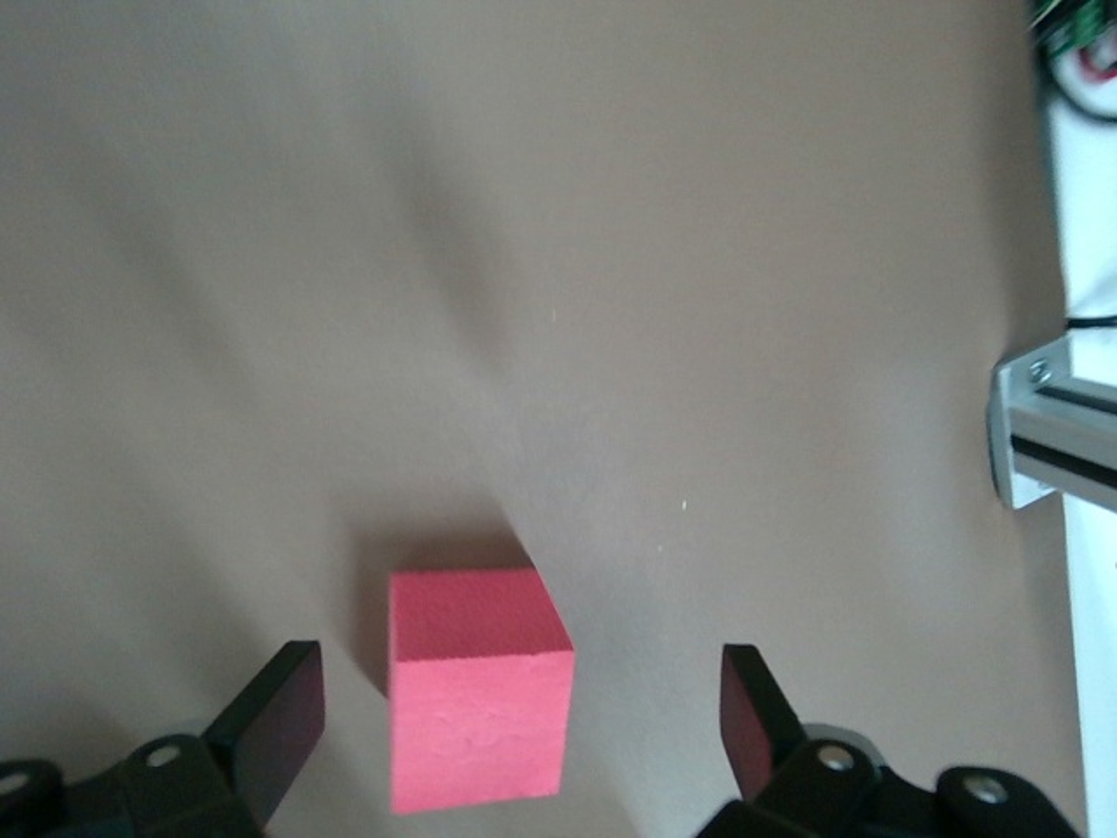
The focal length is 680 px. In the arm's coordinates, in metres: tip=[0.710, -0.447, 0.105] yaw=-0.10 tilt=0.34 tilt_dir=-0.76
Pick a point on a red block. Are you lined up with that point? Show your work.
Red block: at (482, 650)
Spot straight below the gripper: (460, 507)
Error right in the picture ≈ -0.002 m
Error up in the picture ≈ -0.028 m
Picture right, in the arm's axes = (cos(yaw), sin(yaw)) = (cos(-0.10), sin(-0.10)) = (0.995, -0.100)
Picture up, in the arm's axes = (-sin(yaw), cos(yaw)) = (0.100, 0.995)
Move = error right × picture right + error up × picture up = -0.002 × (0.995, -0.100) + (-0.028) × (0.100, 0.995) = (-0.005, -0.028) m
Goal = tip + move = (0.710, -0.447) + (-0.005, -0.028) = (0.705, -0.475) m
Distance to move = √((-0.005)² + (-0.028)²) = 0.028 m
Lined up (within 0.02 m)? 0.028 ≥ 0.02, so no
